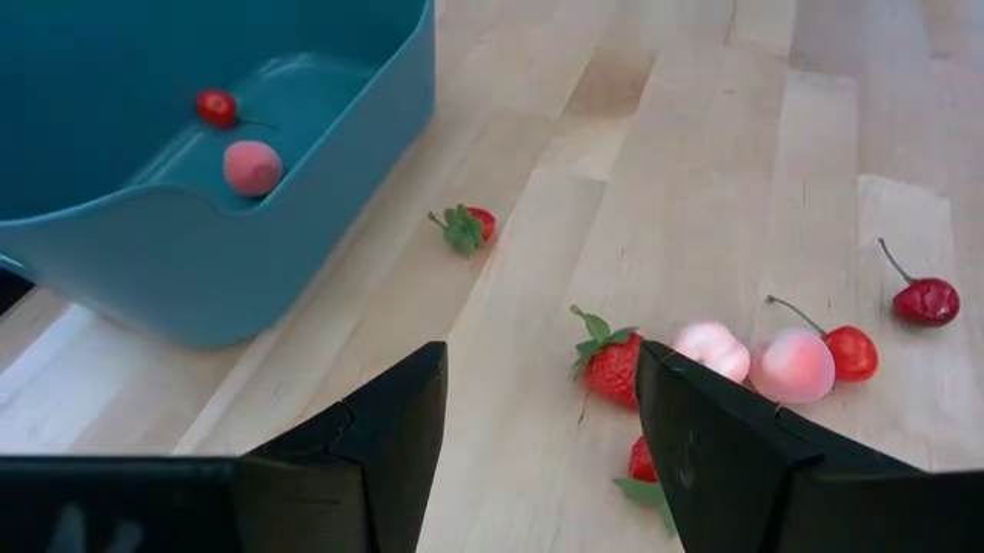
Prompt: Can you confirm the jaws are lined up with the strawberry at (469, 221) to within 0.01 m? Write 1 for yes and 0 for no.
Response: 0

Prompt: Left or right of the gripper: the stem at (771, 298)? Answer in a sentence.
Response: From the hand's current position, the stem at (771, 298) is to the right.

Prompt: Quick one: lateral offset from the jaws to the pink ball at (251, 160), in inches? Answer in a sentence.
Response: The lateral shift required before the jaws line up with the pink ball at (251, 160) is 6.2 in to the left.

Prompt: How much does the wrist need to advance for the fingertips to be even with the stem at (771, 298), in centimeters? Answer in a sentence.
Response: The axial distance from the jaws to the stem at (771, 298) is 14.0 cm.

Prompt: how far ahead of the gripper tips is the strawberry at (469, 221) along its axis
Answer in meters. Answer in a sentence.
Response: The fingertips would draw level with the strawberry at (469, 221) after a forward move of 0.174 m.

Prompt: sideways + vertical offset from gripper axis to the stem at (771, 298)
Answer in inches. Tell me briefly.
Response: It's 5.1 in to the right and 1.6 in down.

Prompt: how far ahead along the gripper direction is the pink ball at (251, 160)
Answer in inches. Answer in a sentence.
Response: Only counting the approach direction, the pink ball at (251, 160) is forward of the fingertip plane by 8.1 in.

